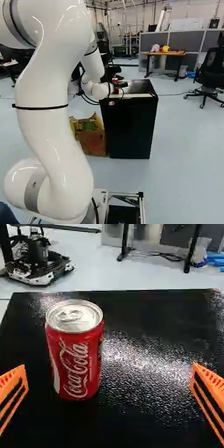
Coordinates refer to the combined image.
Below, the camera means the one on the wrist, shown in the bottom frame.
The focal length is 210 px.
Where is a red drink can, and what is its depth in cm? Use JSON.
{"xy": [74, 353], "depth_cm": 20.7}
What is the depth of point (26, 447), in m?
0.202
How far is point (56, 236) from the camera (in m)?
3.508
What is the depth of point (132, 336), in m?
0.347
